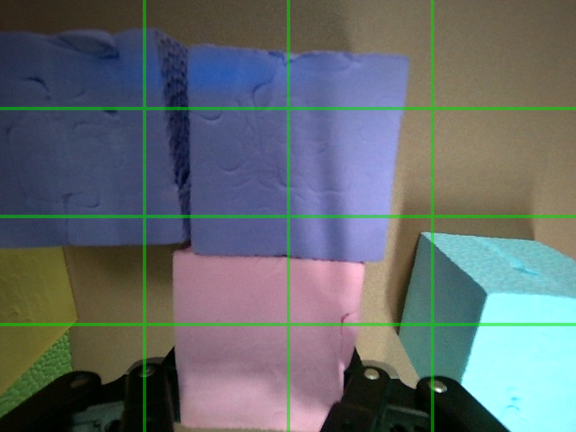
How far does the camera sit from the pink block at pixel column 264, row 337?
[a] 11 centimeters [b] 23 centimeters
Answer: [a] 11 centimeters
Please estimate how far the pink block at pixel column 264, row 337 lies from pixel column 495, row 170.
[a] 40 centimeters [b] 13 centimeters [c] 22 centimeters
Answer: [b] 13 centimeters
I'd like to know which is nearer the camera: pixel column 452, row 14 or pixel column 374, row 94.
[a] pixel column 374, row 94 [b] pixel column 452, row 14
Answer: [a] pixel column 374, row 94
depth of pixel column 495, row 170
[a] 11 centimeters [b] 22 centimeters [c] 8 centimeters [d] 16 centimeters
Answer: [d] 16 centimeters
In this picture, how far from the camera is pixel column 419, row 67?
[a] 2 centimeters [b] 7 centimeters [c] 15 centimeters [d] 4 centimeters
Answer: [c] 15 centimeters
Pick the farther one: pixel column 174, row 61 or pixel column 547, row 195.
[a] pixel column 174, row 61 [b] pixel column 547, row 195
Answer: [b] pixel column 547, row 195
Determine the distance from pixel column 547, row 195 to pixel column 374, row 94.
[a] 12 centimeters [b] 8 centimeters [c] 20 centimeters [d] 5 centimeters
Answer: [a] 12 centimeters
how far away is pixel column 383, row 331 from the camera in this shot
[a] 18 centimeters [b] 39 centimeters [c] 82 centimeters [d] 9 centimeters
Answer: [a] 18 centimeters
